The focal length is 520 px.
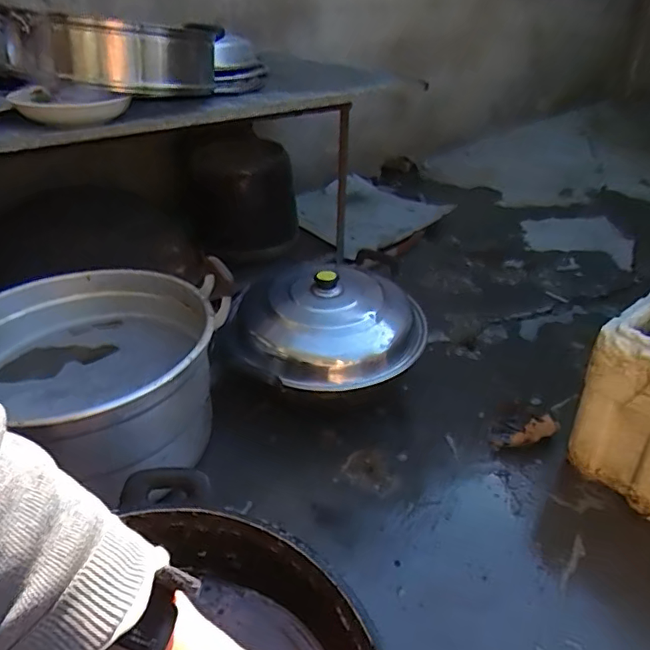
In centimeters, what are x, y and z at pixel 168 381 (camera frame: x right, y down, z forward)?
(-19.7, 7.2, 65.4)

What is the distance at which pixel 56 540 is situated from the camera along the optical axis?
0.25 metres

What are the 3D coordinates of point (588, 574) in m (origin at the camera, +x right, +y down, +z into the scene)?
(0.349, 0.331, 0.689)

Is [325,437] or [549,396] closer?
[325,437]

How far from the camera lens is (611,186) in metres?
2.10

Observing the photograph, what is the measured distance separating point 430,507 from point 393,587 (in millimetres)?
135

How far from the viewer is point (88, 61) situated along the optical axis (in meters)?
0.78

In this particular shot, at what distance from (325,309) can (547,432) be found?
1.383 feet

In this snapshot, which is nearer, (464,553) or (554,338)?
(464,553)

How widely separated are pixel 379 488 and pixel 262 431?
0.721 feet

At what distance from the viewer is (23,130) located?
73.8 centimetres

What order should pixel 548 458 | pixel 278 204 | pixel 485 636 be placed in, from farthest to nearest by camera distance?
pixel 278 204 → pixel 548 458 → pixel 485 636

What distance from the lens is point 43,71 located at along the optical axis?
2.605ft

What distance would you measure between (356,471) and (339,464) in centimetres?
2.9

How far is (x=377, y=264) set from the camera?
115.2 cm

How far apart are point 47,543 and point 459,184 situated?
212.2 cm

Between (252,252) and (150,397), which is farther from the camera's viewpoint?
(252,252)

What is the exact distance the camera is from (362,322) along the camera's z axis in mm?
856

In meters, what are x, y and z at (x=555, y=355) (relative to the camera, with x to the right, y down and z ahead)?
(0.488, 0.064, 1.098)

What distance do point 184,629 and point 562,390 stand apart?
88.7 centimetres

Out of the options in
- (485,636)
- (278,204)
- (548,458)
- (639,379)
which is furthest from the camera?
(278,204)

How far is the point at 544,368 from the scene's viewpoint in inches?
41.44

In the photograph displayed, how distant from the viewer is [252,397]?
35.66 inches
